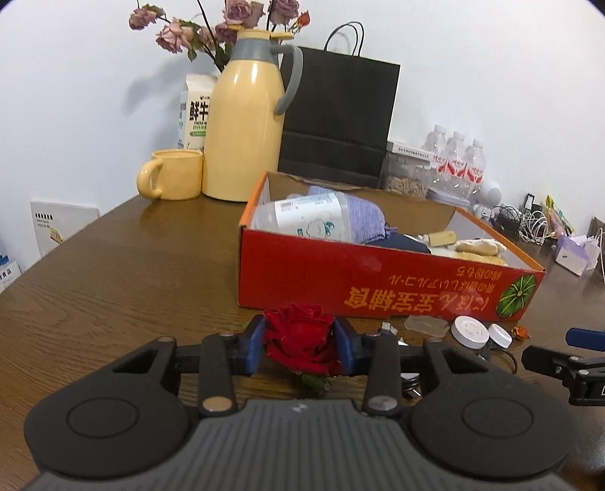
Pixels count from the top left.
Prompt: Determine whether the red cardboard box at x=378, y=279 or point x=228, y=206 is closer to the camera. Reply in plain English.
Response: Pretty sure it's the red cardboard box at x=378, y=279.

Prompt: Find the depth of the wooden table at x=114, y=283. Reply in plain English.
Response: 22.1 centimeters from the camera.

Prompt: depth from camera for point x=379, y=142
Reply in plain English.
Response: 55.5 centimeters from the camera.

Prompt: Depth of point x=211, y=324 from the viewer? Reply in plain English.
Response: Looks like 20.4 centimeters.

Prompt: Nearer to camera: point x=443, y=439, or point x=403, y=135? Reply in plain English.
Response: Point x=443, y=439 is closer to the camera.

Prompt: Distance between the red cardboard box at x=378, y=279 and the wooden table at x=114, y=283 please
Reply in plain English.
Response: I get 23.5 centimeters.

